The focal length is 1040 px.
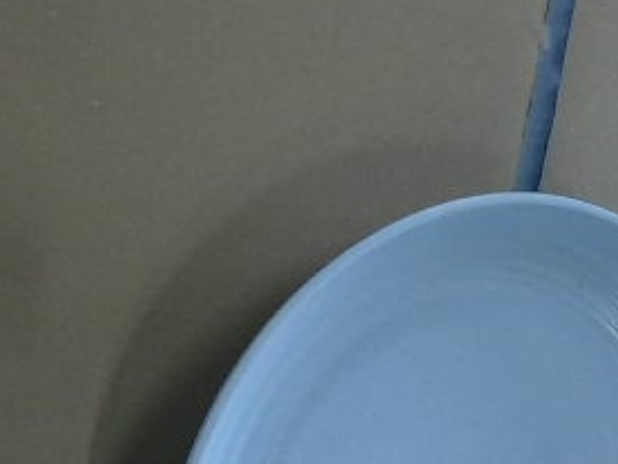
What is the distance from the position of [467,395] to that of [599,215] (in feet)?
0.206

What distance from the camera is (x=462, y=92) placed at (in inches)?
11.65

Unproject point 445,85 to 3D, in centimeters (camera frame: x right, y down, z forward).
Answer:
(3.9, -4.2, 29.3)

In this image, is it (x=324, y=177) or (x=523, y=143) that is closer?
(x=324, y=177)

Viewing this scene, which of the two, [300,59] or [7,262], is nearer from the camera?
[7,262]

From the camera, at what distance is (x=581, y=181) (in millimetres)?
315

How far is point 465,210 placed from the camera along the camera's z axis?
265mm

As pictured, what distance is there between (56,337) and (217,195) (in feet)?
0.173

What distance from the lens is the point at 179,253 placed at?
26.0 cm

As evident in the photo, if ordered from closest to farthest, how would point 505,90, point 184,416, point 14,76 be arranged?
point 14,76 < point 184,416 < point 505,90

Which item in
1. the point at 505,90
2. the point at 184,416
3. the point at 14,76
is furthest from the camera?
the point at 505,90

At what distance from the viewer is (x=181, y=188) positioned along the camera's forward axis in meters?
0.260

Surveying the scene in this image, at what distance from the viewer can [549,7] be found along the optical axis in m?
0.309

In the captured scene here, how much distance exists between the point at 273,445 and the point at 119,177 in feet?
0.254

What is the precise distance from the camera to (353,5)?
11.02 inches

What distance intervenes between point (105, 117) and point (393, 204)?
0.272ft

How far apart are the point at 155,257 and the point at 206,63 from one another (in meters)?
0.051

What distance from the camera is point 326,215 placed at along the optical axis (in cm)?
27.8

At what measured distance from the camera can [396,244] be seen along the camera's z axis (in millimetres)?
259

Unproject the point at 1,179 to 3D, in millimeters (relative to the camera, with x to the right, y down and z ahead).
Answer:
(-71, -12, 241)

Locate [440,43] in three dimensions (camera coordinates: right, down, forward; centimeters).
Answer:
(3.7, -5.3, 29.2)

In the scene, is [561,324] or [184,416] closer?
[184,416]

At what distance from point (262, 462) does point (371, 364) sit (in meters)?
0.040
